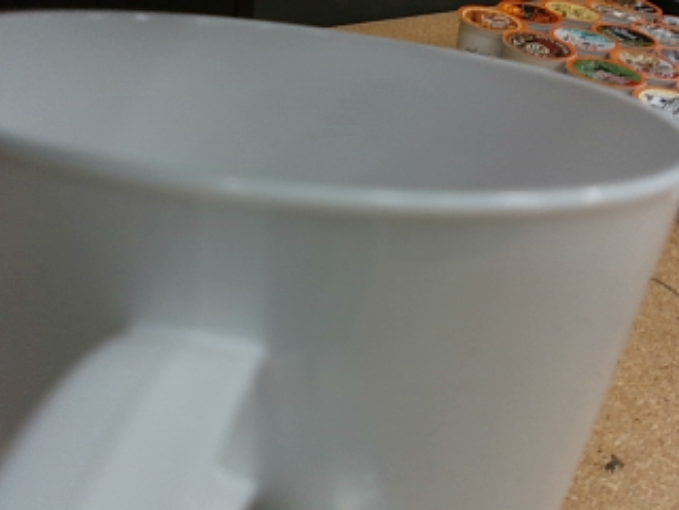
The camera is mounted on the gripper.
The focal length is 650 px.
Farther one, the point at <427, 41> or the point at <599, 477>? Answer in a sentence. The point at <427, 41> is further.
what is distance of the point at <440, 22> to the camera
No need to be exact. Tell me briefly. Estimated at 579 millimetres.
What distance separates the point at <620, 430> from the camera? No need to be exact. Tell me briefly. Depth: 237 millimetres.
